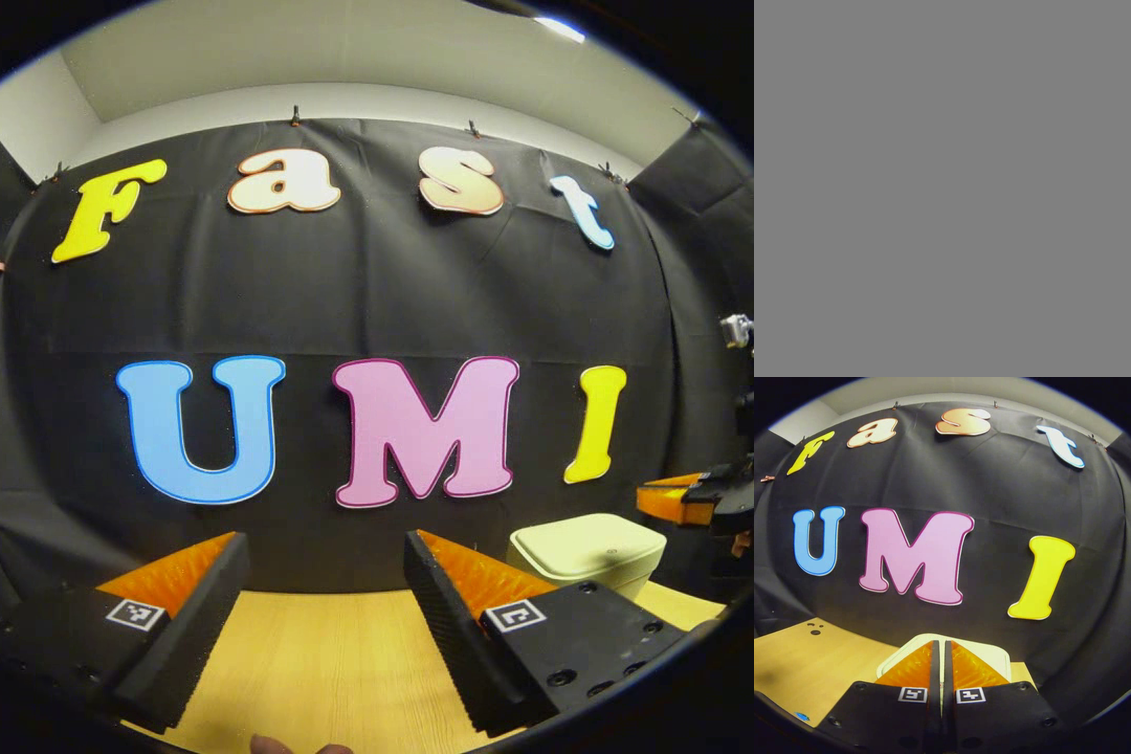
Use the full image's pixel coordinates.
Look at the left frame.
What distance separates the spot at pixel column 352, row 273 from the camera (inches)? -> About 23.8 inches.
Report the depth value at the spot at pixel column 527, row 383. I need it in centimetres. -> I'd estimate 65.2 centimetres.
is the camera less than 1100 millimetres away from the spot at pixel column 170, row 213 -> Yes.
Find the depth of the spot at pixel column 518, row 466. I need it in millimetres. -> Somewhere near 645 millimetres.
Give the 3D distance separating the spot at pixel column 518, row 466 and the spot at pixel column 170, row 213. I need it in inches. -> Estimated: 38.3 inches.
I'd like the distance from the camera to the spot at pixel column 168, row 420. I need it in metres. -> Approximately 0.530 metres.
